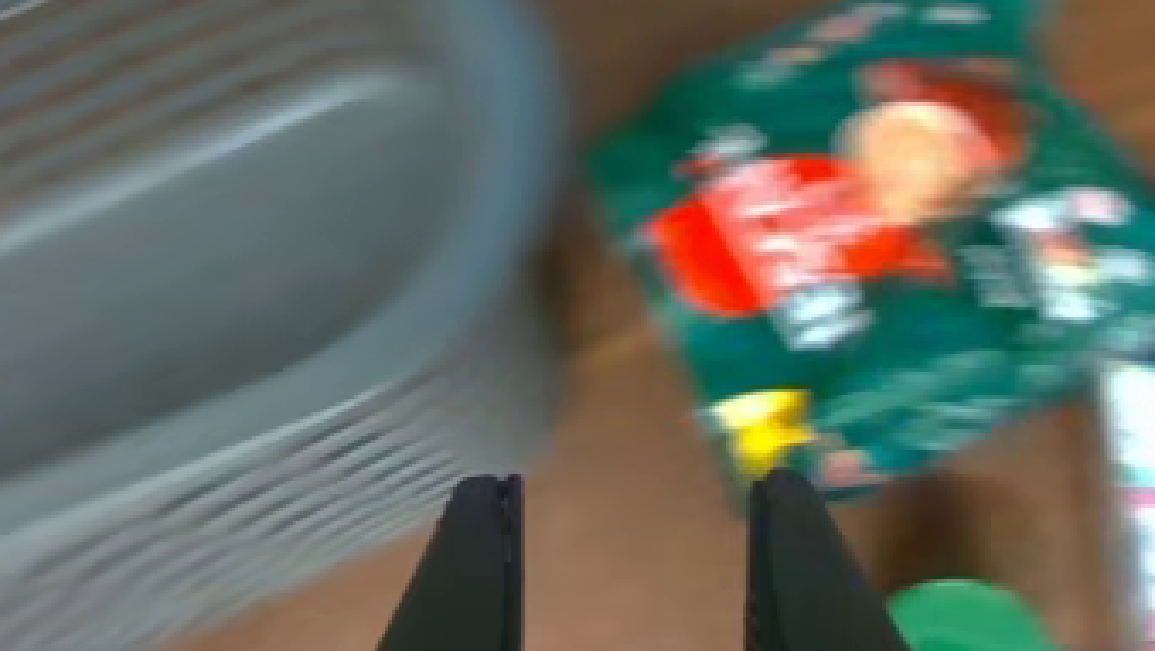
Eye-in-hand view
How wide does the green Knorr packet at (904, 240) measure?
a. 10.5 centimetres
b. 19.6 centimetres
b
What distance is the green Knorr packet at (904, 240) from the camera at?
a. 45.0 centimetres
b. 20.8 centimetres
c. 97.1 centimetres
a
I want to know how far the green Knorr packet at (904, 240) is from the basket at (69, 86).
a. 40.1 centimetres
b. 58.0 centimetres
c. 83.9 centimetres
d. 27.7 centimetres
a
